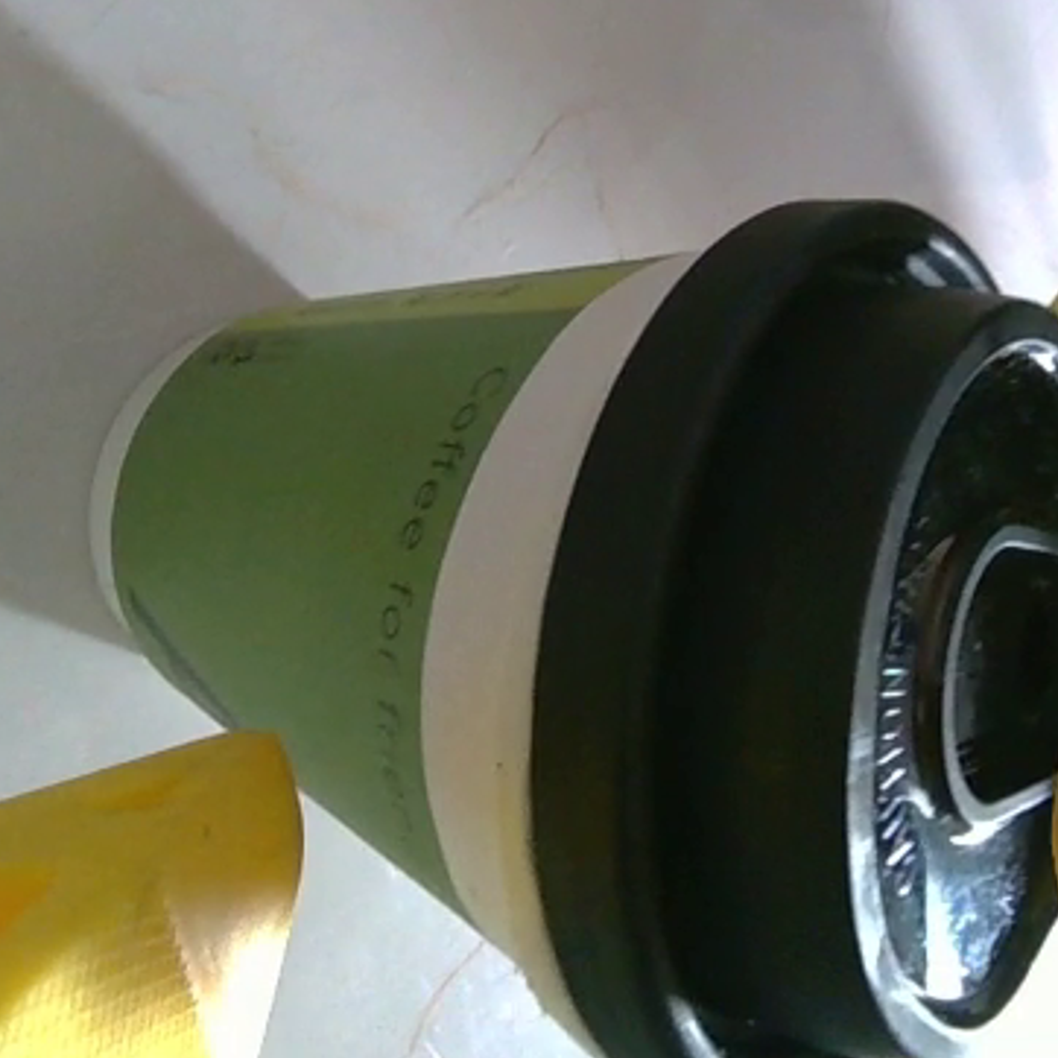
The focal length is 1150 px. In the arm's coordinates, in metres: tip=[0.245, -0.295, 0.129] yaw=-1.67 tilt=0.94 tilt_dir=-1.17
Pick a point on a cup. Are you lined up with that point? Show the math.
Cup: pixel (390, 542)
Where the gripper would land if lowered straight down: (675, 791)
Gap right in the picture ≈ -0.007 m
Gap up in the picture ≈ 0.018 m
Picture right, in the arm's axes = (cos(yaw), sin(yaw)) = (cos(-1.67), sin(-1.67)) = (-0.099, -0.995)
Picture up, in the arm's axes = (-sin(yaw), cos(yaw)) = (0.995, -0.099)
Move = gap right × picture right + gap up × picture up = -0.007 × (-0.099, -0.995) + 0.018 × (0.995, -0.099) = (0.019, 0.005) m
New position = tip + move = (0.245, -0.295) + (0.019, 0.005) = (0.264, -0.290) m
Distance to move = √(0.019² + 0.005²) = 0.01965 m
Lined up (within 0.02 m)? 0.01965 < 0.02, so yes
